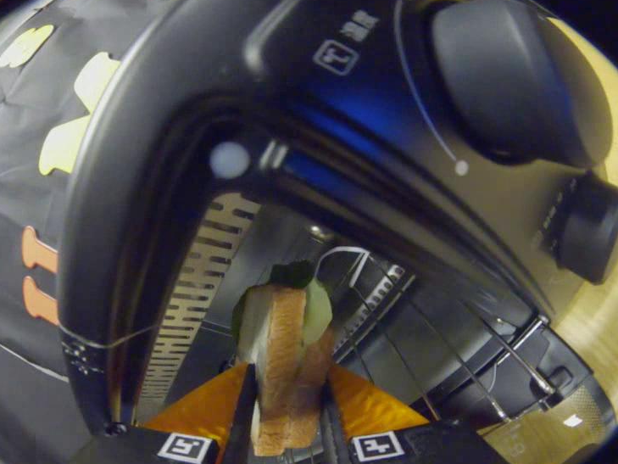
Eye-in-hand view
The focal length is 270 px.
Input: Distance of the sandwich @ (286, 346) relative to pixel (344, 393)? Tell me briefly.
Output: About 3.5 cm apart.
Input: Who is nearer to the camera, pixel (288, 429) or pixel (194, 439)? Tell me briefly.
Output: Pixel (194, 439).
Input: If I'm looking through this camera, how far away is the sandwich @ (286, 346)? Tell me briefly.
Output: The camera is 10.1 cm from the sandwich @ (286, 346).
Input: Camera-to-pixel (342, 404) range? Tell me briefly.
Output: I'd estimate 8.5 cm.
